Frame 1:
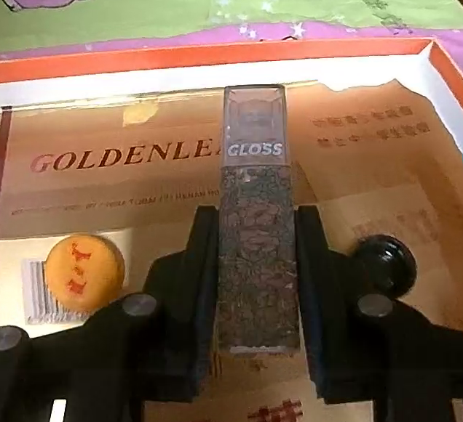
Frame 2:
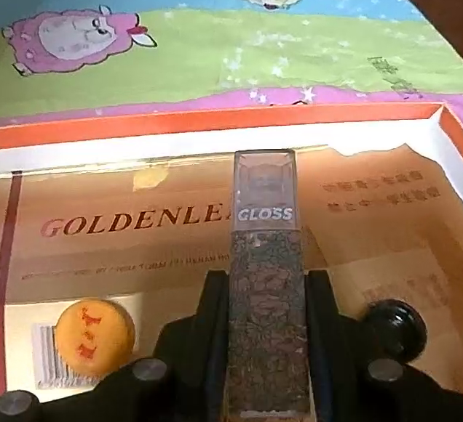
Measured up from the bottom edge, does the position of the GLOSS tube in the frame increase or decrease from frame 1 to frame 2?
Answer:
decrease
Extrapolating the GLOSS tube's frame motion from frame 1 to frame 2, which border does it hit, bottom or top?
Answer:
bottom
